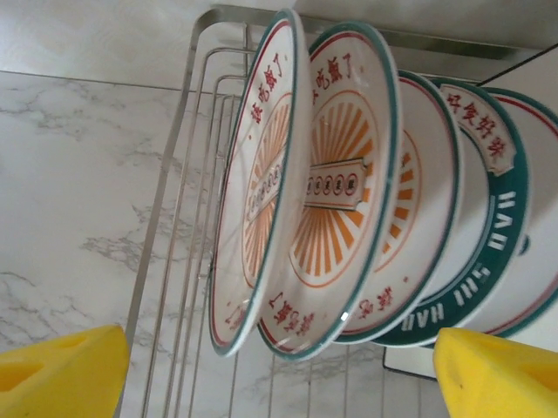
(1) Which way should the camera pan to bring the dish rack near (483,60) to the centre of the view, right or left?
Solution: right
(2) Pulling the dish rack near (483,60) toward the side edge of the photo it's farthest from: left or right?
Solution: left
